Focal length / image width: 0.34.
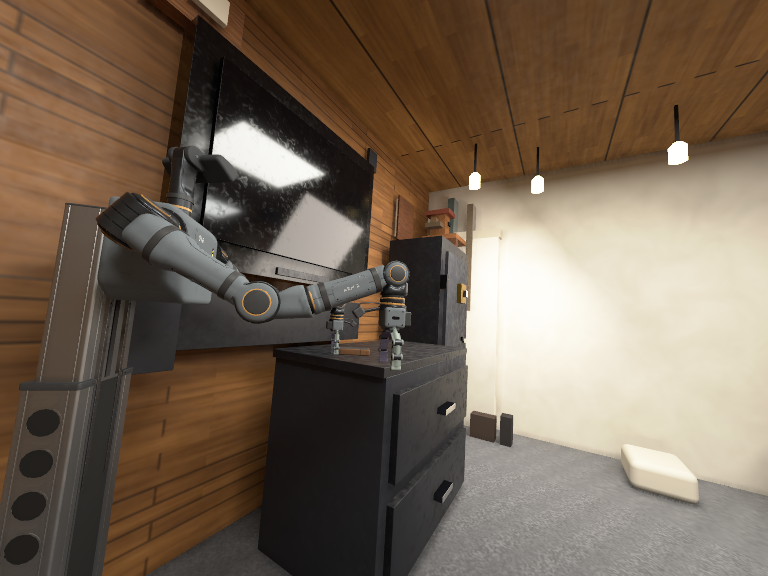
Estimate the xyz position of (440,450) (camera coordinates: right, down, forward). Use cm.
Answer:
(31.5, 90.7, 159.6)

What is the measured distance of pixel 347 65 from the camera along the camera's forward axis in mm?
1929

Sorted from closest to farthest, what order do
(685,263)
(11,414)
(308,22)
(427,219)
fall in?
(11,414) → (308,22) → (685,263) → (427,219)

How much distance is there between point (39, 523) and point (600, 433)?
3.476 metres

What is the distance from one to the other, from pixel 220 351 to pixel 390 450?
3.184 ft

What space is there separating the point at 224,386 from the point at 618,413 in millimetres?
3184

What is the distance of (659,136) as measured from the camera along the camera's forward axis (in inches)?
95.97

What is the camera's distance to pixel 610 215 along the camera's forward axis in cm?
276.1

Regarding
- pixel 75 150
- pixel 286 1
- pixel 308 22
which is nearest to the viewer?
pixel 75 150

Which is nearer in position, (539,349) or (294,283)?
(294,283)

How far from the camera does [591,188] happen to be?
2866mm

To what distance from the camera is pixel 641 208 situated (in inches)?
104.18

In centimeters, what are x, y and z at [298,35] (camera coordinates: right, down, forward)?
(-52.0, -153.6, 174.0)

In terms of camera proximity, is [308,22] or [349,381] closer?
[349,381]

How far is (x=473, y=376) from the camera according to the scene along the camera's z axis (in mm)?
3130

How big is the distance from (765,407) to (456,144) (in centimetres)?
318.5

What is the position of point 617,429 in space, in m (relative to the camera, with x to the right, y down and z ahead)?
(2.088, 1.266, 2.558)

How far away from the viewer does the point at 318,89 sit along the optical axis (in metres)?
2.042

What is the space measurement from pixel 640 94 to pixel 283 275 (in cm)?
272.8

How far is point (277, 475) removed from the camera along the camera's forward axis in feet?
4.410

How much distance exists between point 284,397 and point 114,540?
0.771 metres

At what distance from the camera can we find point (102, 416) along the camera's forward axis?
737 millimetres
